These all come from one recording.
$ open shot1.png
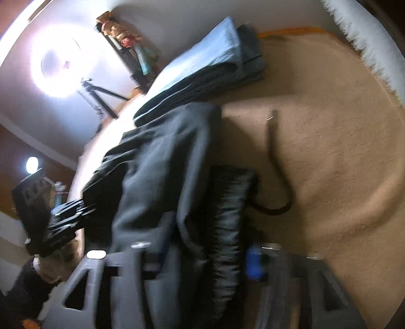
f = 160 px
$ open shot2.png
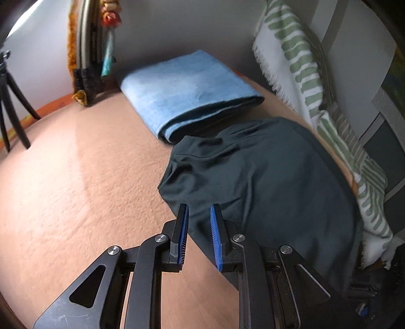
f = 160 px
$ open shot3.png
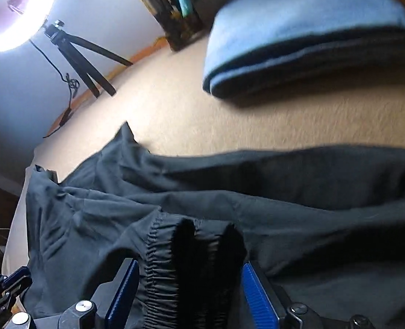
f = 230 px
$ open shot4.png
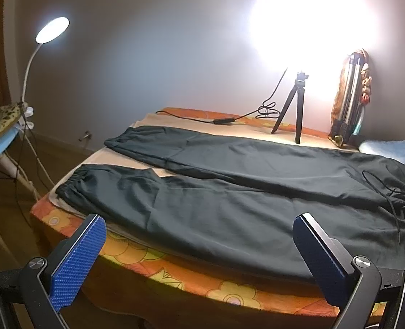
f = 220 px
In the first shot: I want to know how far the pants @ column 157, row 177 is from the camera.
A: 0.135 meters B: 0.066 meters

A

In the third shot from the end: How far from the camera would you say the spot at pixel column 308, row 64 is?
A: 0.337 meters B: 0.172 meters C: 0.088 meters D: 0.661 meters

A

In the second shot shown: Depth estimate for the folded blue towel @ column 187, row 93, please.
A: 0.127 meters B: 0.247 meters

B

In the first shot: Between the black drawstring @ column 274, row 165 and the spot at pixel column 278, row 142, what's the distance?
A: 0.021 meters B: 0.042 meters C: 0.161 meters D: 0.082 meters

A

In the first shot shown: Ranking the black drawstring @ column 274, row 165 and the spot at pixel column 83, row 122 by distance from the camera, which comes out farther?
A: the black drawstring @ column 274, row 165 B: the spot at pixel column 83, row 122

B

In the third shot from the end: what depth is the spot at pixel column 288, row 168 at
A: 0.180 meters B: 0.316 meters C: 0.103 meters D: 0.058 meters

A

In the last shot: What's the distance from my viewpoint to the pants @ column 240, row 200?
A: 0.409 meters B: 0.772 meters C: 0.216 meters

A

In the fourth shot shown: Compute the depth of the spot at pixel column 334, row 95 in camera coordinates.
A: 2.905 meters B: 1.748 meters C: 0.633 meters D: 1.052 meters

C

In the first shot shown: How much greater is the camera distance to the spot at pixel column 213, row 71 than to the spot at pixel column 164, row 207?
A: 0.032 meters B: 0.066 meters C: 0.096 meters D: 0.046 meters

B

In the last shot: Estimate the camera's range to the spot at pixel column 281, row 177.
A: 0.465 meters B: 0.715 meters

A

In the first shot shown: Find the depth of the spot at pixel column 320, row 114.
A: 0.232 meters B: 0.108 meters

B

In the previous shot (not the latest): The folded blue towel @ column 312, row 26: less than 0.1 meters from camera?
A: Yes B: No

B

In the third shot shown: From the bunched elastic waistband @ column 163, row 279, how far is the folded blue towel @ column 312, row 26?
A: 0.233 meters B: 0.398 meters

A

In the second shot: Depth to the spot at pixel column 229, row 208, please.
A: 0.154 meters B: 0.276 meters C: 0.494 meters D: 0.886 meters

A

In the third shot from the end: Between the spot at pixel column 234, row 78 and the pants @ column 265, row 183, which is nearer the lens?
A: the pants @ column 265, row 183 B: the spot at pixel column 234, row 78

A

